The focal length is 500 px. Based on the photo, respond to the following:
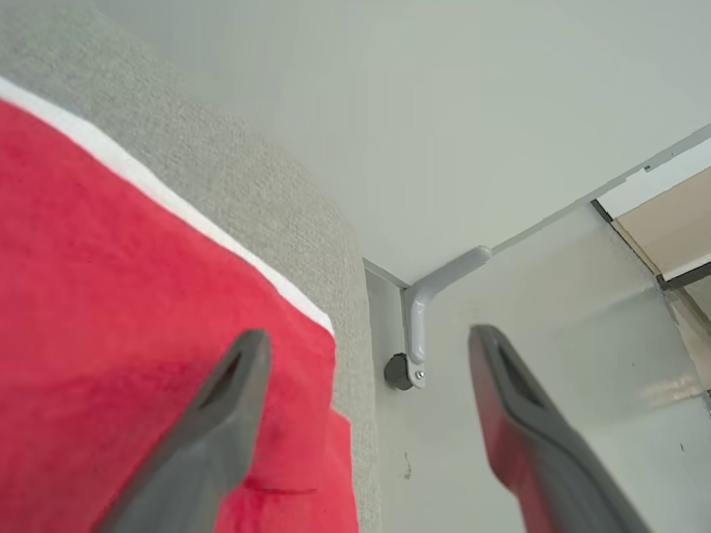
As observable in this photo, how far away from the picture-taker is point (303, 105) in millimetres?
615

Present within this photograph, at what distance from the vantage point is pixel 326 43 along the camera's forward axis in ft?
1.836

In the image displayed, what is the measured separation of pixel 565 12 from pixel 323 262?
0.434m

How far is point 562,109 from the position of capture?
2.073 feet

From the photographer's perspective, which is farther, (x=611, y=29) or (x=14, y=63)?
(x=611, y=29)

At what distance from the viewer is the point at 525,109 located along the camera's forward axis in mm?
630

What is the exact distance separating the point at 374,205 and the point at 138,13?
37.9cm

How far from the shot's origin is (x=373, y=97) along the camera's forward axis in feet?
2.009

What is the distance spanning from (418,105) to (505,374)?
1.889 ft

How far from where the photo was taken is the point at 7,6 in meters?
0.204

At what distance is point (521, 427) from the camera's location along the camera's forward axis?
0.254 feet

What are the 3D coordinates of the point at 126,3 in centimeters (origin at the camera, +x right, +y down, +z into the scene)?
(-23.4, -27.0, 51.8)

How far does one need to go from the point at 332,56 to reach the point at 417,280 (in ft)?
1.416

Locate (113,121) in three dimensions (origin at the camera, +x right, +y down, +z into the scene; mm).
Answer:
(-104, -63, 216)

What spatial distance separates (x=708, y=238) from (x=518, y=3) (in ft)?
12.442

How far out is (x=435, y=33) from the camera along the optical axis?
1.821 feet

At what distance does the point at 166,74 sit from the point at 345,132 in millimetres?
396

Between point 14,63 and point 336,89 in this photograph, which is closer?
point 14,63

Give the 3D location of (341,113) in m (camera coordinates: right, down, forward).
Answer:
(-0.017, -0.188, 0.626)

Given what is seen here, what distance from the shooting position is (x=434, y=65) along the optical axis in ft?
1.917
